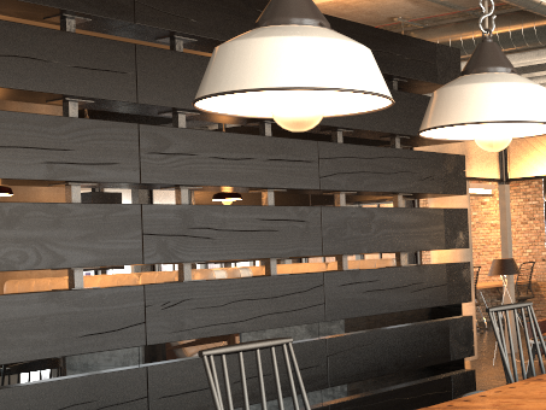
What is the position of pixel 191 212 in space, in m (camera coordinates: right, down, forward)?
(-0.38, 0.04, 5.47)

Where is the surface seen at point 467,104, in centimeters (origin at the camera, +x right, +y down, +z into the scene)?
(43, -23, 232)

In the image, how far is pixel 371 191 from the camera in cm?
646

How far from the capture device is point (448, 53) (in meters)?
7.16

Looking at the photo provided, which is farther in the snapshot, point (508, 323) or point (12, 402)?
point (12, 402)

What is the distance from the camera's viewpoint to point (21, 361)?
480cm

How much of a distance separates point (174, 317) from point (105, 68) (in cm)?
123

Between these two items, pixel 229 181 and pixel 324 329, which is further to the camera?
pixel 324 329

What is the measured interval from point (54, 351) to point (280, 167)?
162 centimetres

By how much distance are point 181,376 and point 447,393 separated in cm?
223

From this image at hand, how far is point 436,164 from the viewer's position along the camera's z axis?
6.97m

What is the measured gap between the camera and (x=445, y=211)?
23.0 ft

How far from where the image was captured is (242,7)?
5815 mm

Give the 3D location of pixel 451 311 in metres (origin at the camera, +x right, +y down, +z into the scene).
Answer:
(1.21, 0.75, 7.07)

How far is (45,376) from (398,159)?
2652 millimetres

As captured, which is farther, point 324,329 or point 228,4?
point 324,329

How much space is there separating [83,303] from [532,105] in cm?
312

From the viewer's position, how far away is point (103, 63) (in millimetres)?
5184

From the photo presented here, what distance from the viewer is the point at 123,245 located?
5190 mm

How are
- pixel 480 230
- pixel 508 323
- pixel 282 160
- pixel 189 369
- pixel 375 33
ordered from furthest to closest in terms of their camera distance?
pixel 480 230 > pixel 375 33 > pixel 282 160 > pixel 189 369 > pixel 508 323

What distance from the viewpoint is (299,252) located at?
5.99m

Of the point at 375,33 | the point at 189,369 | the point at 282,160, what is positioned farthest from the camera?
the point at 375,33

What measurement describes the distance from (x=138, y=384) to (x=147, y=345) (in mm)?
184
